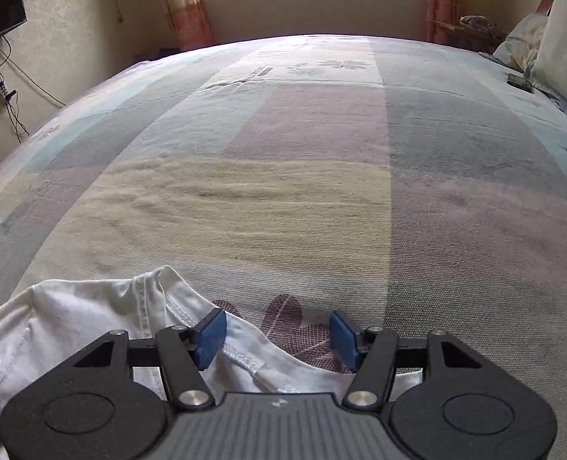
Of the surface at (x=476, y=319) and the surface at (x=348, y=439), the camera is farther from the surface at (x=476, y=319).
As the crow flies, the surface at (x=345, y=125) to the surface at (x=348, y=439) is 319 mm.
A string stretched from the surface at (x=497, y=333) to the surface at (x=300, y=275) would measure 135 mm.
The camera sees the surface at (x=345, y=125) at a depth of 312 mm.
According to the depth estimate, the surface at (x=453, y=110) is 332 mm from the camera.
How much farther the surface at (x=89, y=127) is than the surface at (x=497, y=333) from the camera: 374 mm.
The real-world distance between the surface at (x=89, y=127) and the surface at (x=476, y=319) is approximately 722 mm.
